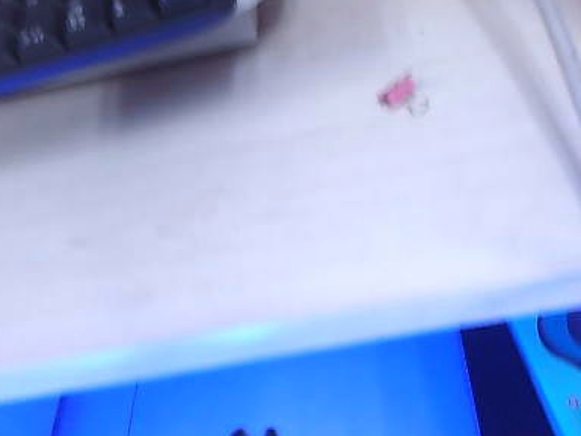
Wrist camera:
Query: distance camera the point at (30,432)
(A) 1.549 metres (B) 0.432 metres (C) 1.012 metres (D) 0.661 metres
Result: (C) 1.012 metres
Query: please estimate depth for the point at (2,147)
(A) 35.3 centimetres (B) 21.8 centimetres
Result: (A) 35.3 centimetres
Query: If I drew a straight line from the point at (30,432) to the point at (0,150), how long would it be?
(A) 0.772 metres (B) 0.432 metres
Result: (A) 0.772 metres
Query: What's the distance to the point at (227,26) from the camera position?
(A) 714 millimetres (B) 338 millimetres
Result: (B) 338 millimetres
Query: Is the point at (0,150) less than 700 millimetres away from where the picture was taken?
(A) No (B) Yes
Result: (B) Yes
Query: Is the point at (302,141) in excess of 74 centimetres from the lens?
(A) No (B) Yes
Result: (A) No
